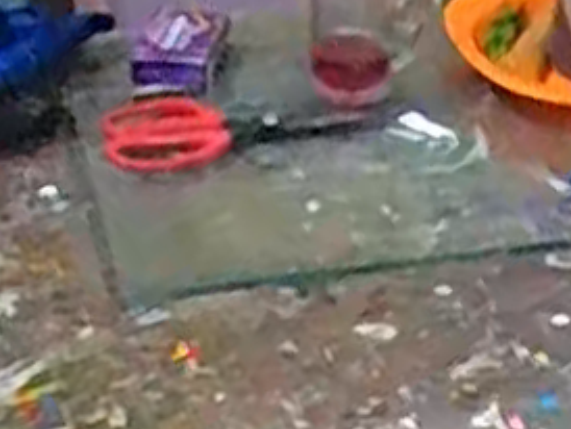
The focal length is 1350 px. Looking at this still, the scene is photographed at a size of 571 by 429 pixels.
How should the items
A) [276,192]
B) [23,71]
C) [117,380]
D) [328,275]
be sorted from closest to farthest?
[117,380] → [328,275] → [276,192] → [23,71]

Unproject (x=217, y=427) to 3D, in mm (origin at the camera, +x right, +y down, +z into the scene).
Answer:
(-36, 113, 707)

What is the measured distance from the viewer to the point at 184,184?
0.939 m

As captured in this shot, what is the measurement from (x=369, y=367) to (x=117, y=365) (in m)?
0.141

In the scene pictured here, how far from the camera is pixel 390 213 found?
893 mm

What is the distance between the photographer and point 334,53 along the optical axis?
106.5 centimetres

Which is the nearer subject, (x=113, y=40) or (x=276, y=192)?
(x=276, y=192)

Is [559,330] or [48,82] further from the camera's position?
[48,82]

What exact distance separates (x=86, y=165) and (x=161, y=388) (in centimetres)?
24.0

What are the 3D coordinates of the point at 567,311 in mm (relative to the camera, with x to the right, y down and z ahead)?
(171, 58, 807)

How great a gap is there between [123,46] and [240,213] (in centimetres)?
23.7

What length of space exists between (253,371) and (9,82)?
421 millimetres

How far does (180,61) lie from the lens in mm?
1074

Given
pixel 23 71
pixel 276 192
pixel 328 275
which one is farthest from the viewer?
pixel 23 71

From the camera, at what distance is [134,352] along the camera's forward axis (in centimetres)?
76.1

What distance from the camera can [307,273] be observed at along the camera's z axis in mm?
834

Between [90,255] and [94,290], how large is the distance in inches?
1.23

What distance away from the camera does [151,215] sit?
0.913 metres

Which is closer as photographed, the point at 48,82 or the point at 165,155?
the point at 165,155

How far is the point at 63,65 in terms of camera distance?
107.1 cm

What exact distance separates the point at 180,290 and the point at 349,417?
0.496ft

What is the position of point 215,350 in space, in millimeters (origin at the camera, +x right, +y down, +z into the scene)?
(-40, 78, 769)

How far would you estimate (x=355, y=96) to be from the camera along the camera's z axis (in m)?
1.030
